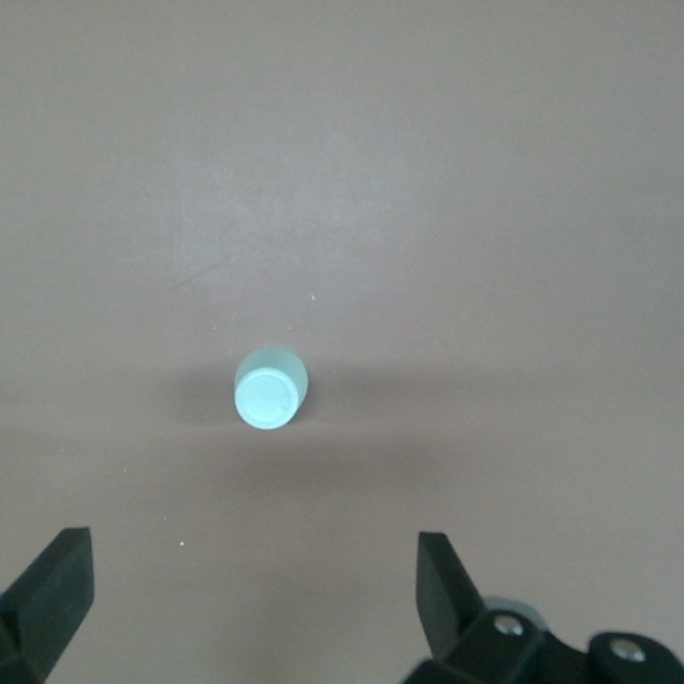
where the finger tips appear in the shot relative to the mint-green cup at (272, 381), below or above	below
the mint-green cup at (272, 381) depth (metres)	0.487
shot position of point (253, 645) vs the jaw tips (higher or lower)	lower
